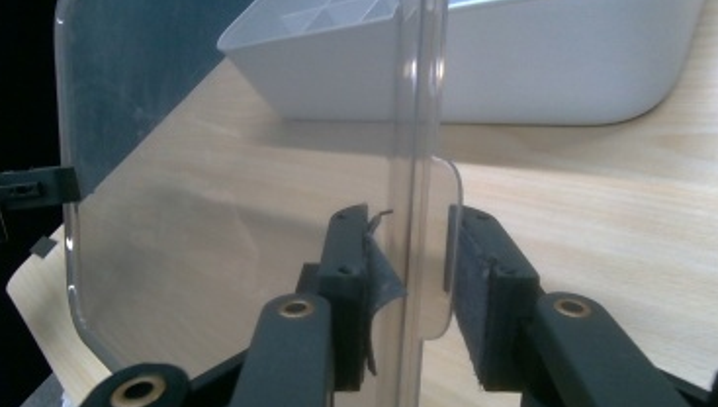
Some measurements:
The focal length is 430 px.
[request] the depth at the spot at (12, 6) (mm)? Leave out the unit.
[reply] 898
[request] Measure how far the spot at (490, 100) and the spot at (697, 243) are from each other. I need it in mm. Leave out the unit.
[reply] 118
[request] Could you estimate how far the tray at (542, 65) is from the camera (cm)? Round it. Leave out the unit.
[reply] 19
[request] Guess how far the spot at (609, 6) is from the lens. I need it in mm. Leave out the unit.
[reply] 159
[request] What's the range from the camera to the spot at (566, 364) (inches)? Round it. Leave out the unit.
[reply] 2
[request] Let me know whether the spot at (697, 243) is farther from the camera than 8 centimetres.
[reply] yes
